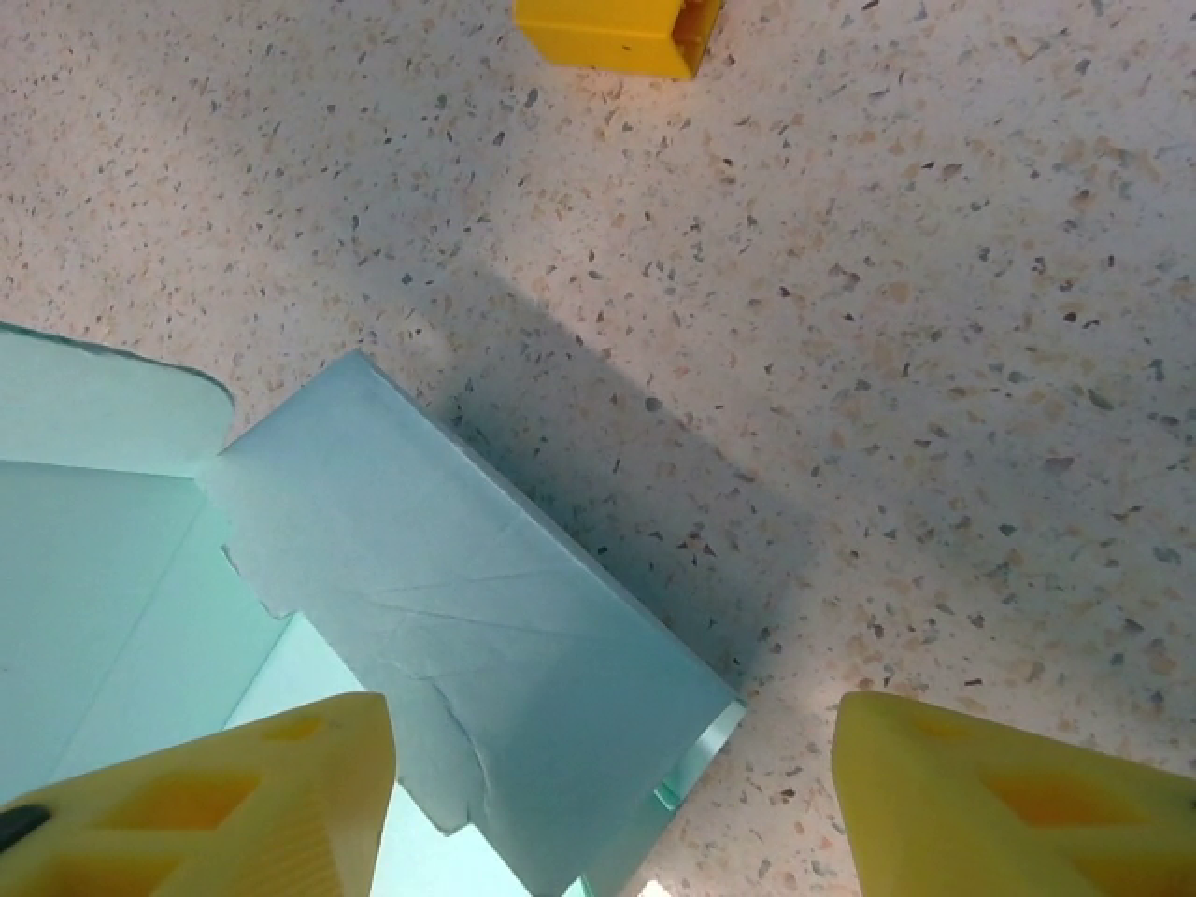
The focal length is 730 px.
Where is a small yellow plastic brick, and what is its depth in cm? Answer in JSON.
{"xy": [608, 34], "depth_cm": 14.6}
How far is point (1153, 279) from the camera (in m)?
0.11
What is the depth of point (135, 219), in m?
0.23
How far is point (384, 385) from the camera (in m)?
0.14
